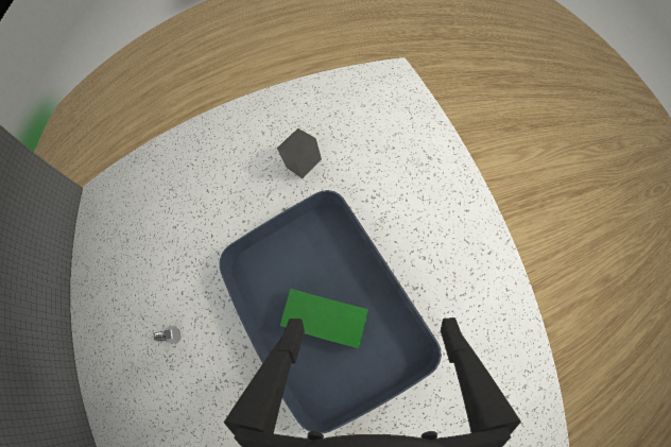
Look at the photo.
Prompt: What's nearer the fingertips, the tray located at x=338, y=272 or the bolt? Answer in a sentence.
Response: My pick is the tray.

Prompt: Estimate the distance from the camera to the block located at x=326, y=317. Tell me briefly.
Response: Looks like 24.1 cm.

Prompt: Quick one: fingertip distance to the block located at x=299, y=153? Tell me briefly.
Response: Roughly 21.2 cm.

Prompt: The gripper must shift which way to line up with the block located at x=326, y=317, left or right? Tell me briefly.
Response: left

